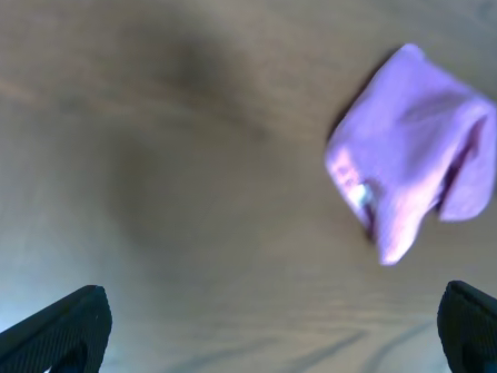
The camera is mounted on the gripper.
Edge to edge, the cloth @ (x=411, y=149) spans 16.8 cm.
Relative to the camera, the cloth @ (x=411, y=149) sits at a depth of 34.2 cm.
